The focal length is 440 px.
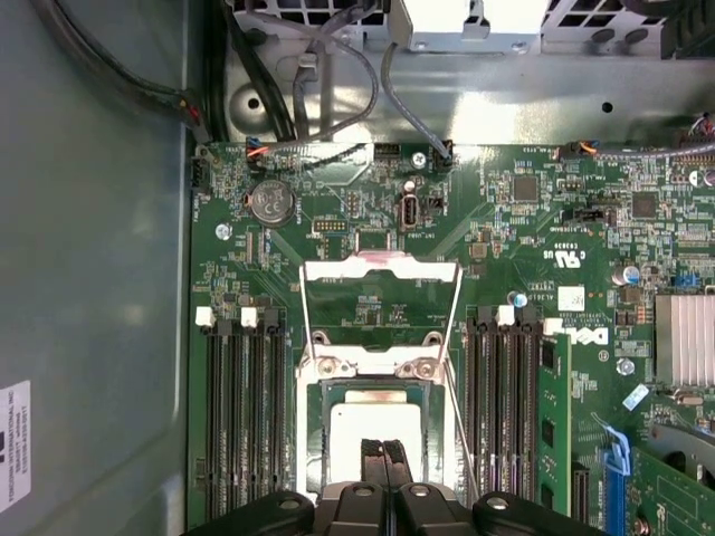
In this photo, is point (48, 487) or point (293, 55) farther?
point (293, 55)

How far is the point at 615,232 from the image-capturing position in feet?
0.70

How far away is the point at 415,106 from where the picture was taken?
0.23 metres

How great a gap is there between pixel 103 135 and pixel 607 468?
255 millimetres

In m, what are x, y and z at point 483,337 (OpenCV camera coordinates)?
(0.059, 0.031, 0.208)

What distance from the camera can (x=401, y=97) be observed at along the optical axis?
22.9cm

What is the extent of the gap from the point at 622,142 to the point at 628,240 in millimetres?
55

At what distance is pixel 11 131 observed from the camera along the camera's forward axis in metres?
0.11

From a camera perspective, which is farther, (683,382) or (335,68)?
(335,68)

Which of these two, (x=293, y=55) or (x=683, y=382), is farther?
(x=293, y=55)

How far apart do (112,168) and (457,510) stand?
0.15m

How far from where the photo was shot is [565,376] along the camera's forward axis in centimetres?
18.1

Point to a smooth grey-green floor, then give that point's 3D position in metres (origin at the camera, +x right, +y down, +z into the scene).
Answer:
(89, 278), at (-0.085, 0.002, 0.140)

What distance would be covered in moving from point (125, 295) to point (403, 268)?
103mm

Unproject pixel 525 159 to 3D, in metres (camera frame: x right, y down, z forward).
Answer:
(0.082, -0.056, 0.214)

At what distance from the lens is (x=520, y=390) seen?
20.7 cm

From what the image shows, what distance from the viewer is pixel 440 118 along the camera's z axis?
0.23m

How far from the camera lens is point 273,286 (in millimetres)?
214
